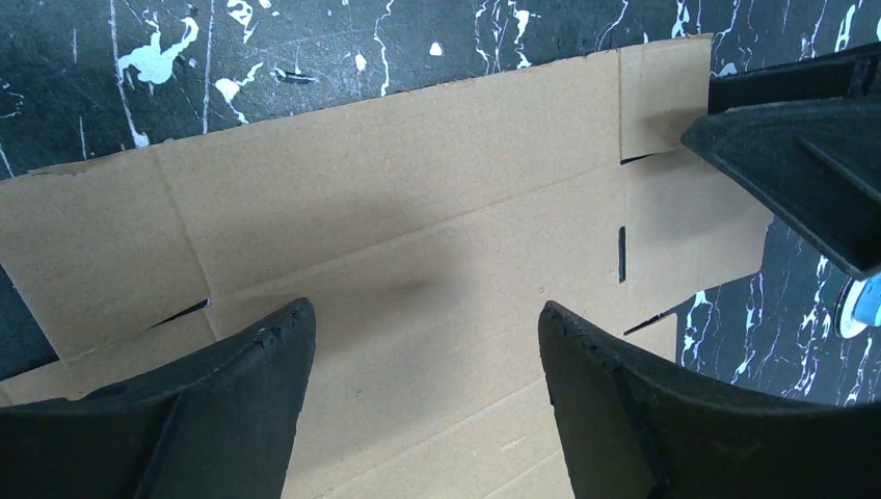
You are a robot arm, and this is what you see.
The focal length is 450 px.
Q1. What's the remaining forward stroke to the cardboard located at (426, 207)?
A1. 34 millimeters

